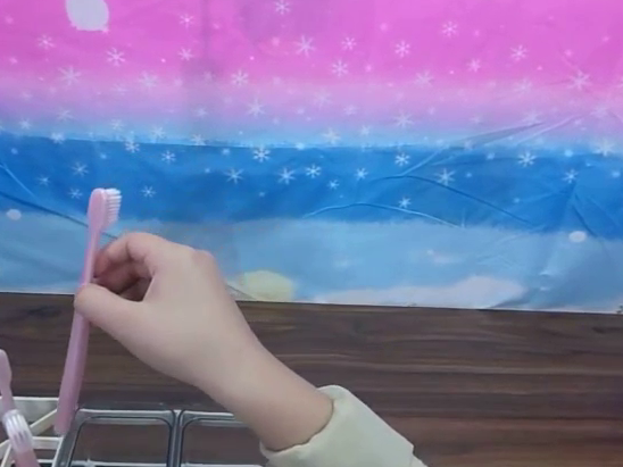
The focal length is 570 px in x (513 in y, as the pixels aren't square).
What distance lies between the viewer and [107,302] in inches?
11.43

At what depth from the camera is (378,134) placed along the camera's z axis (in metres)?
0.604

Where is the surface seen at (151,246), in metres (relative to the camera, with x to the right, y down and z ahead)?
(-0.088, 0.008, 0.307)

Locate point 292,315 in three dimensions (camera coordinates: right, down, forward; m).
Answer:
(-0.024, 0.107, 0.674)

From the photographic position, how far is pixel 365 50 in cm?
55.6

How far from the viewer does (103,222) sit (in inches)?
12.05

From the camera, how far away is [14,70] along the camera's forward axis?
50.4 cm

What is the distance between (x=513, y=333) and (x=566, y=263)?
10.9 centimetres

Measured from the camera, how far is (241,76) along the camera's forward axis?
539 mm

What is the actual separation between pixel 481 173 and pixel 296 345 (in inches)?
11.43

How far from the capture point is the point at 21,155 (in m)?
0.554

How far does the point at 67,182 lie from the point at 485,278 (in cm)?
49.8

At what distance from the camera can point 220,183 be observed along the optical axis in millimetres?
596

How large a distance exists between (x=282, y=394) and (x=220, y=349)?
0.133 ft

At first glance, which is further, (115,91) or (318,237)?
(318,237)

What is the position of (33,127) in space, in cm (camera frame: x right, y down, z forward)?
(-27.5, -11.7, 53.2)

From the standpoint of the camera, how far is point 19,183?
1.874 feet

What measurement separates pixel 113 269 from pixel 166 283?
2.15 inches

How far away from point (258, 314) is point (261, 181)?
0.176 m
